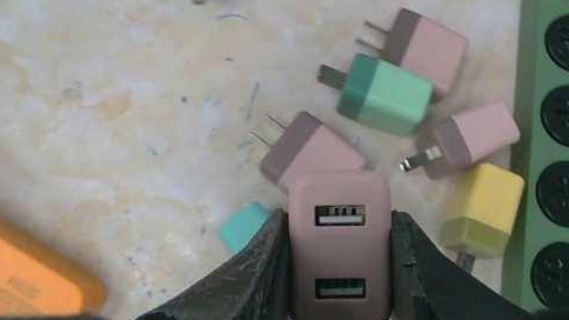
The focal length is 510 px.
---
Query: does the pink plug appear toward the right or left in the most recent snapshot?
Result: right
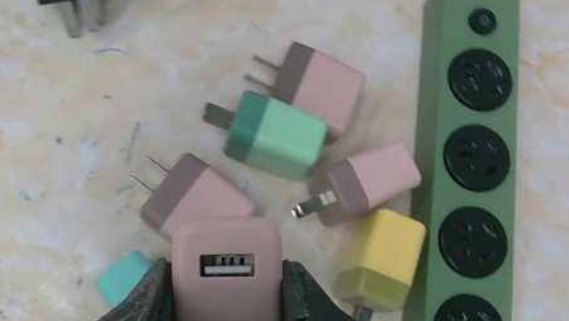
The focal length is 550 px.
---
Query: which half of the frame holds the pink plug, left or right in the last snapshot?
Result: right
